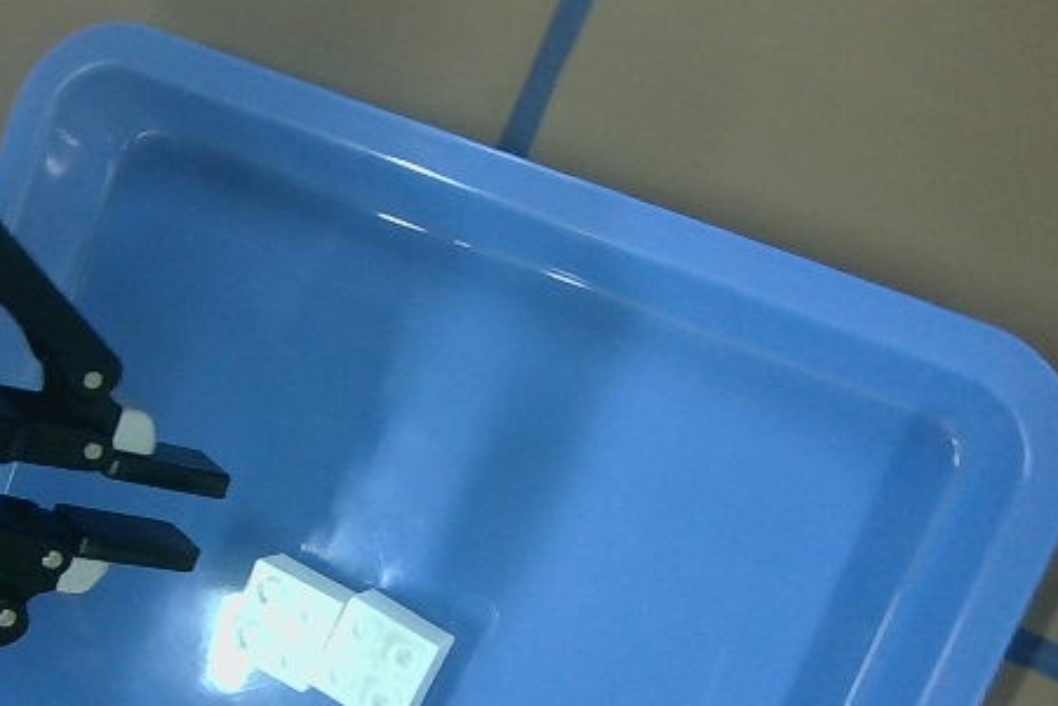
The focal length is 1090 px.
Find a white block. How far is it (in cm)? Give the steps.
Pixel: (384, 655)
Endpoints: (335, 633), (426, 687)
Span in the image = √((426 − 335)² + (687 − 633)²) = 106 px
Physical span ≈ 3.3 cm
Depth = focal length × physical span / span in the image = 1090 × 3.3 / 106 = 33.9 cm
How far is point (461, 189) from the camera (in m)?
0.311
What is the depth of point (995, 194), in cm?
30.5
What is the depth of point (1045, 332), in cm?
30.3
